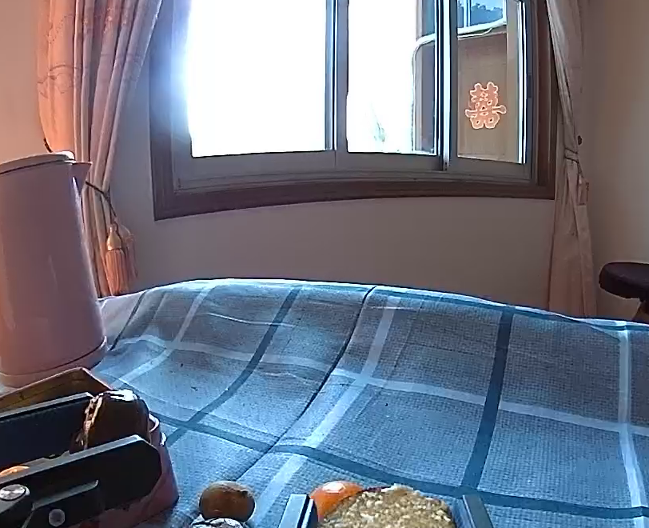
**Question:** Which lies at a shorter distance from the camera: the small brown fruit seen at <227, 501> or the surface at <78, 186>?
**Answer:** the small brown fruit seen at <227, 501>

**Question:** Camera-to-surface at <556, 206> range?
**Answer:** 219.6 cm

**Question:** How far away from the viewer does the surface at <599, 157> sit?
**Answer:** 222.3 cm

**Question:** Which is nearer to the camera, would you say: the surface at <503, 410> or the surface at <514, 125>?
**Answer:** the surface at <503, 410>

